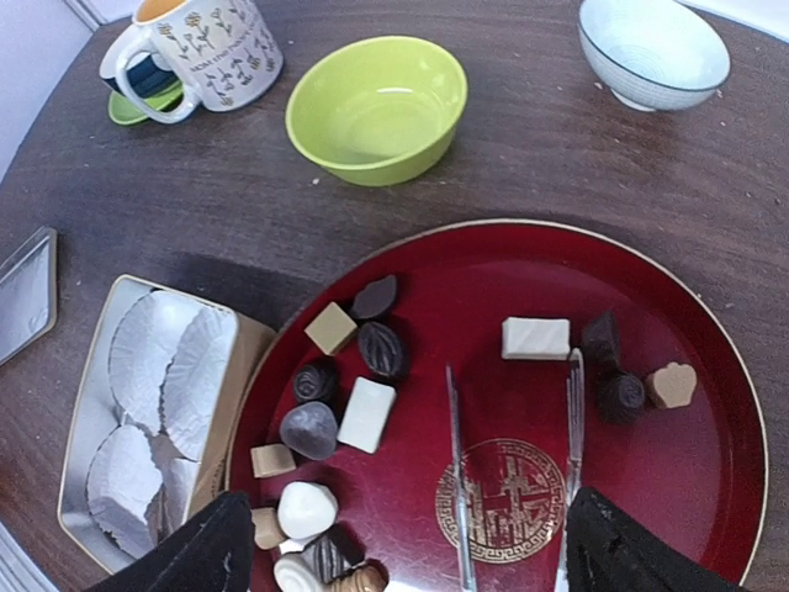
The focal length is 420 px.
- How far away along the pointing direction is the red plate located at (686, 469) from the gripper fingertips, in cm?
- Close to 6.5 cm.
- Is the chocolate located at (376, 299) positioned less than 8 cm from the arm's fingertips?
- nope
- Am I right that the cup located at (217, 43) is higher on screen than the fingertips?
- Yep.
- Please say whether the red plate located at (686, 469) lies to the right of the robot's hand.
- yep
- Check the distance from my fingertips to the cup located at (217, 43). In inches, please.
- My estimate: 12.7 in.
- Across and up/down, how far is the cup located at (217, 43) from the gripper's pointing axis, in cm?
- The sideways and vertical offset from the gripper's axis to the cup located at (217, 43) is 14.0 cm to the left and 15.6 cm up.
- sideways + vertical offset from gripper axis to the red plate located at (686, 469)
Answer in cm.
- You'd move 15.7 cm to the right and 7.6 cm down.
